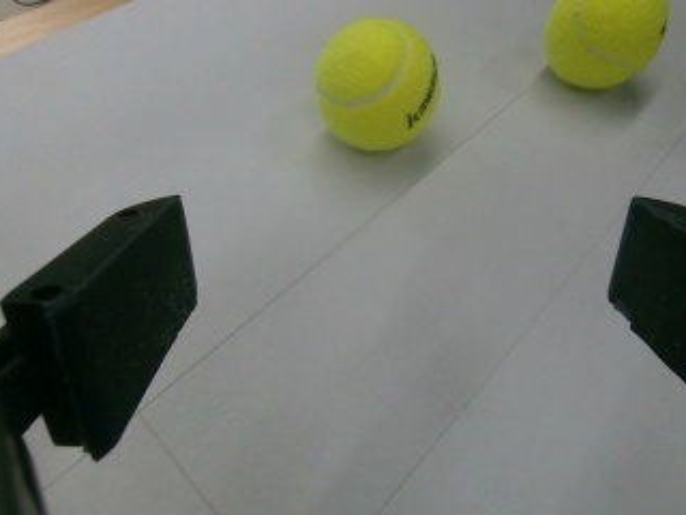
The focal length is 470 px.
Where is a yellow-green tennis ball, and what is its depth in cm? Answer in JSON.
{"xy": [378, 76], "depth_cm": 21.8}
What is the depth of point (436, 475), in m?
0.17
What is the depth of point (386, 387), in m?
0.19
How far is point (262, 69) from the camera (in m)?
0.32
